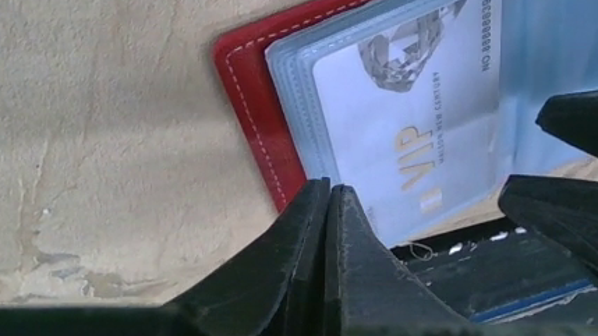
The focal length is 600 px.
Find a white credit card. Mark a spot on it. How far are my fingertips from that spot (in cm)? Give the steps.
Where the fingertips would meet: at (329, 194), depth ≈ 14.8 cm
White credit card: at (407, 87), depth ≈ 16.2 cm
Ahead = object depth - fingertip depth = 16.2 - 14.8 = 1.4 cm
Right of the fingertips ≈ 2.0 cm
Down from the fingertips ≈ -2.7 cm
Distance = √(ahead² + right² + down²) = √(1.4² + 2.0² + (-2.7)²) = 3.6 cm
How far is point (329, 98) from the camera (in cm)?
15.4
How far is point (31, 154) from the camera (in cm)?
14.5
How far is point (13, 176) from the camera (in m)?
0.15
